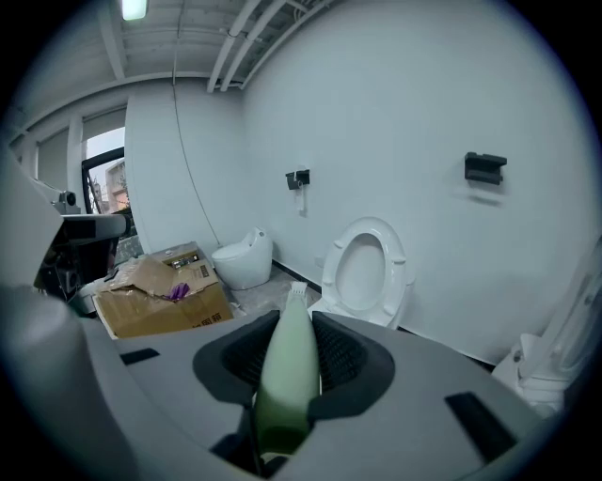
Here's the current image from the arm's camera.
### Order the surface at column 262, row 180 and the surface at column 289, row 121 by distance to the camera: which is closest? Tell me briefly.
The surface at column 289, row 121, by the look of it.

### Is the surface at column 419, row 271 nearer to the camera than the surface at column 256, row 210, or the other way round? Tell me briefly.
The surface at column 419, row 271 is closer.

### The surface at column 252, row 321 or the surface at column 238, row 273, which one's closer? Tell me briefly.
The surface at column 252, row 321 sits closer.

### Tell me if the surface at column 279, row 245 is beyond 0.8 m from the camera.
yes

